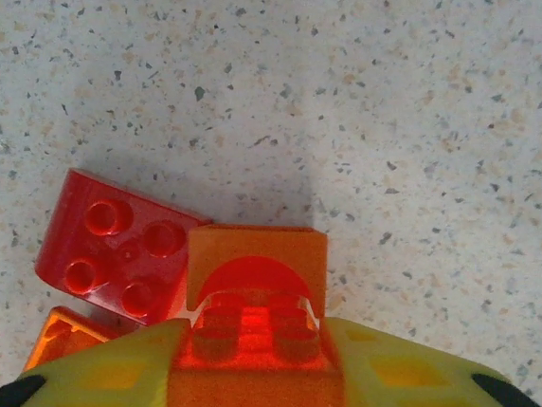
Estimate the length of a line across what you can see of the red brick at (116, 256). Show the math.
Physical size ~ 3.2 cm
Edge pixels: (98, 304), (139, 196)
Apparent size = sqrt((139 - 98)**2 + (304 - 196)**2) = 116 px
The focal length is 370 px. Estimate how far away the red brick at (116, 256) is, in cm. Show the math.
Depth = focal length * physical size / apparent size = 370 * 3.2 / 116 = 10.2 cm
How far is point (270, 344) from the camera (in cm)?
7.3
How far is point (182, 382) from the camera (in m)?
0.07
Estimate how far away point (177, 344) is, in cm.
7.6
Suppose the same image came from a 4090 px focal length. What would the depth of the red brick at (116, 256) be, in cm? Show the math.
Depth = focal length * physical size / apparent size = 4090 * 3.2 / 116 = 112.8 cm
